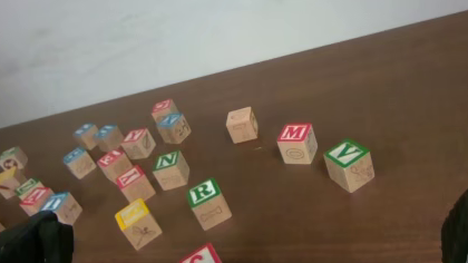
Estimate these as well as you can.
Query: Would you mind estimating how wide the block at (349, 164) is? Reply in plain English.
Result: 1.7 inches
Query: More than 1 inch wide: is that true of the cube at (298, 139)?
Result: Yes.
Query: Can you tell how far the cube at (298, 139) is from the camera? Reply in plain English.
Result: Roughly 14.3 inches from the viewpoint.
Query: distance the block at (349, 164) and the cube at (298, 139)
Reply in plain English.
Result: roughly 2.6 inches
